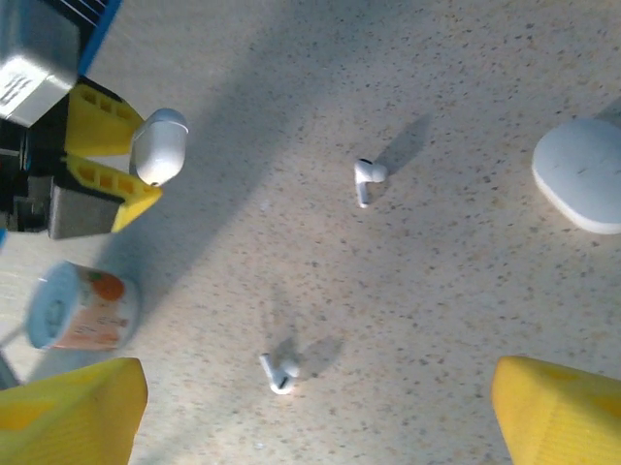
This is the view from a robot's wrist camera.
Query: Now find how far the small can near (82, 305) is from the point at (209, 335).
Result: About 4.3in.
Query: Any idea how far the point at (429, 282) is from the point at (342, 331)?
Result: Around 2.5in.
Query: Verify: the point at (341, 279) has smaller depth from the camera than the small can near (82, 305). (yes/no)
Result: yes
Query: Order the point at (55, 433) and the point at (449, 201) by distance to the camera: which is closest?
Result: The closer one is the point at (55, 433).
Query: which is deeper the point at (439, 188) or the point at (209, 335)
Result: It would be the point at (209, 335).
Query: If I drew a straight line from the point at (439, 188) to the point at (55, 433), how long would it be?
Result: ~8.8in
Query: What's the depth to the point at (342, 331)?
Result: 9.7in.
